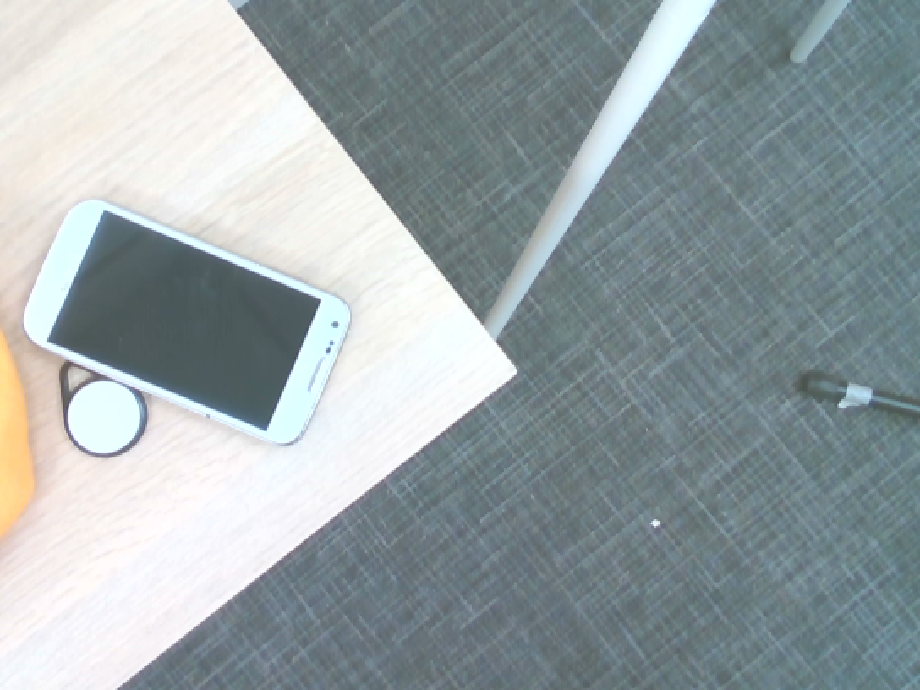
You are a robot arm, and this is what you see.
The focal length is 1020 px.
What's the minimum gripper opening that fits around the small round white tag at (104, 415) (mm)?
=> roughly 36 mm
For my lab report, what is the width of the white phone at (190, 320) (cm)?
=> roughly 6.7 cm
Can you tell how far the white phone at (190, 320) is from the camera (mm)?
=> roughly 430 mm
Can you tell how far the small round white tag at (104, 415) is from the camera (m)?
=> roughly 0.432 m
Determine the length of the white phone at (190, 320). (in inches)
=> roughly 5.0 in
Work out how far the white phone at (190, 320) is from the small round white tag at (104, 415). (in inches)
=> roughly 2.1 in
